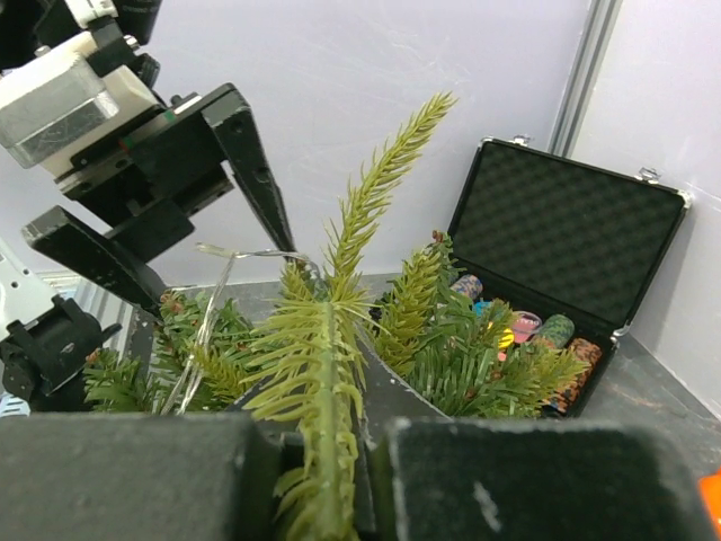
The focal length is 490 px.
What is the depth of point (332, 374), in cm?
9.8
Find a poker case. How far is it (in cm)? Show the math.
Position in the image: (564, 225)
Edges: (452, 221), (635, 313)
Apparent span = √((635 - 452)² + (313 - 221)²) = 205 px
Physical span ≈ 29.9 cm
Depth = focal length × physical span / apparent span = 490 × 29.9 / 205 = 71.5 cm
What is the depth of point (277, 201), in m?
0.273
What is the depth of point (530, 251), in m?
0.748
